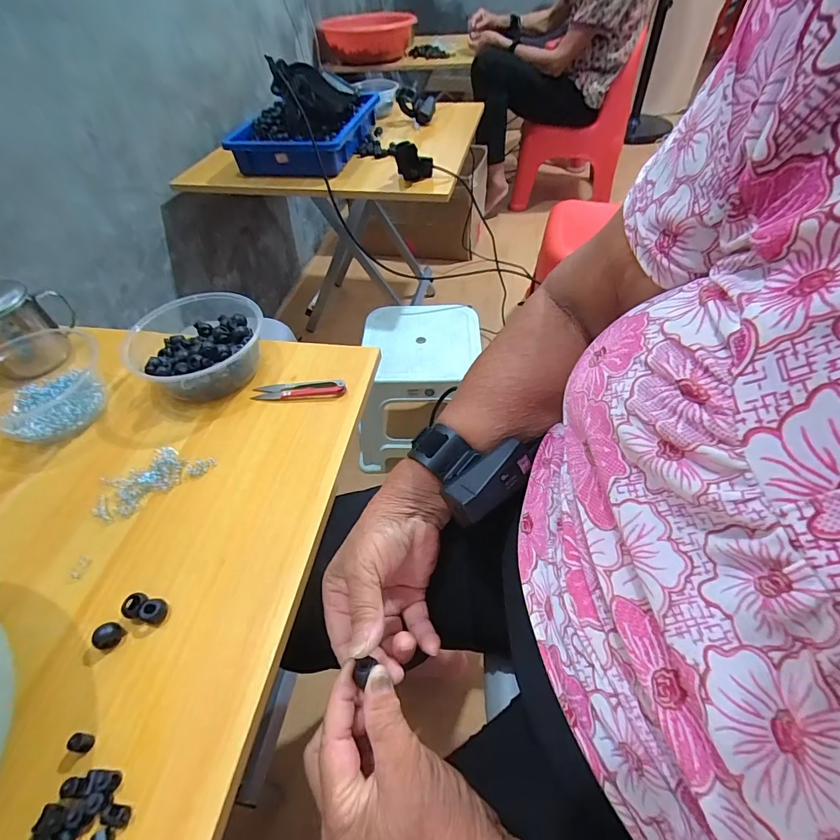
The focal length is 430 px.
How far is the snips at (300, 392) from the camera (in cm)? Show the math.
Edges: (254, 394), (346, 388)
Actual size ~ 10.0 cm
Size in pixels = sqrt((346 - 254)**2 + (394 - 388)**2) = 92 px
Depth = focal length * actual size / size in pixels = 430 * 10.0 / 92 = 46.7 cm
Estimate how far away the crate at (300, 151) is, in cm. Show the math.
Edges: (222, 144), (376, 107)
Actual size ~ 35.4 cm
Size in pixels = sqrt((376 - 222)**2 + (144 - 107)**2) = 158 px
Depth = focal length * actual size / size in pixels = 430 * 35.4 / 158 = 96.3 cm
